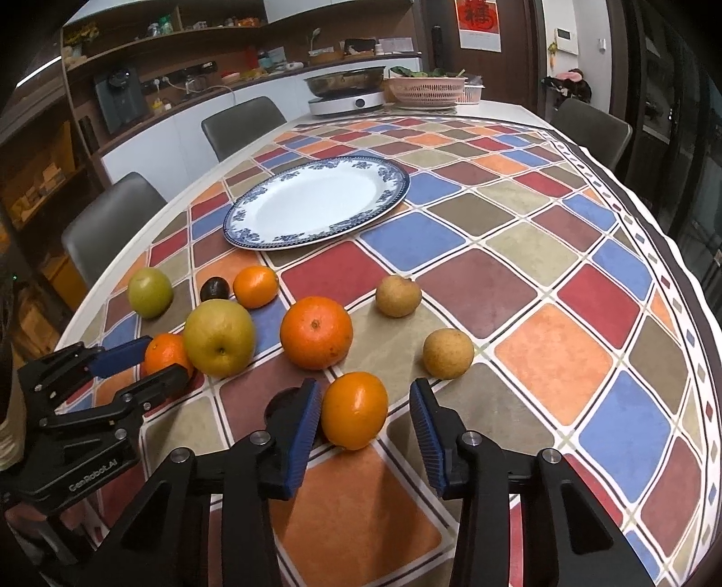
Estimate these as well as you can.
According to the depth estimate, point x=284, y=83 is 53 inches from the camera.
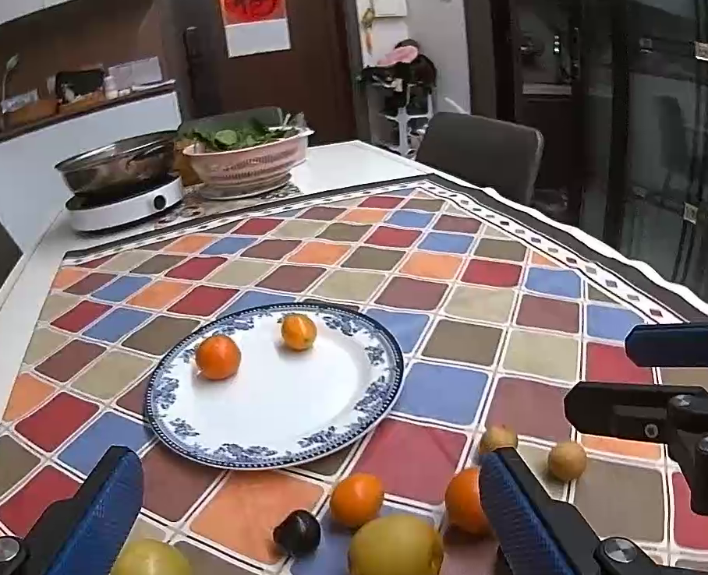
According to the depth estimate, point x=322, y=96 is 99 inches from the camera.
